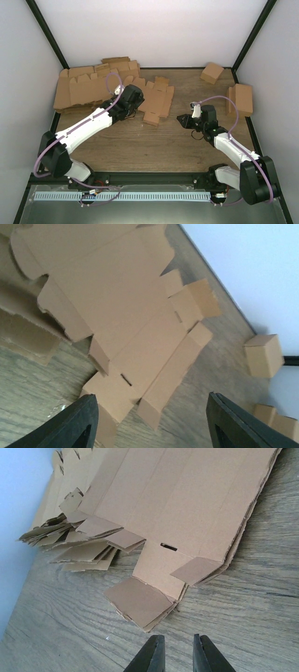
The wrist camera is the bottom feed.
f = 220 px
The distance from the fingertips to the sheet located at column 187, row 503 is 0.219 metres.
